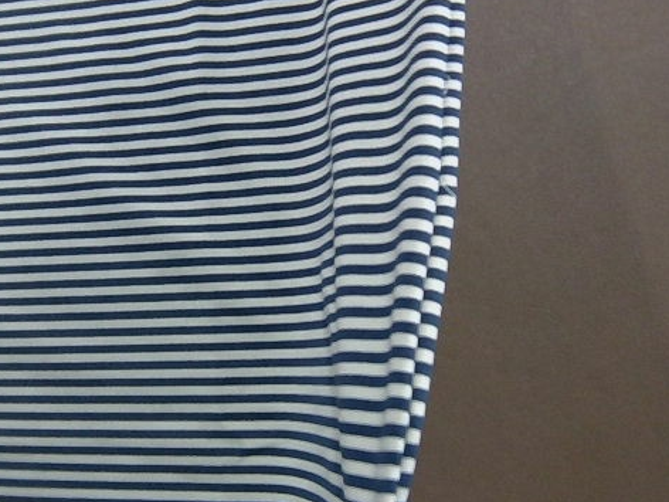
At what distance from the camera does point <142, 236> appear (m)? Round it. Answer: 0.23 meters.
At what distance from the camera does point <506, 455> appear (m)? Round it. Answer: 0.22 meters.
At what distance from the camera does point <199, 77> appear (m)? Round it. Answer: 0.24 meters.
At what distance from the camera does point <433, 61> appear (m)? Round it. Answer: 0.21 meters.
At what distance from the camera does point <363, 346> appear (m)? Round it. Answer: 0.19 meters.
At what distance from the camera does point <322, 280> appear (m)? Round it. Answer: 0.22 meters.
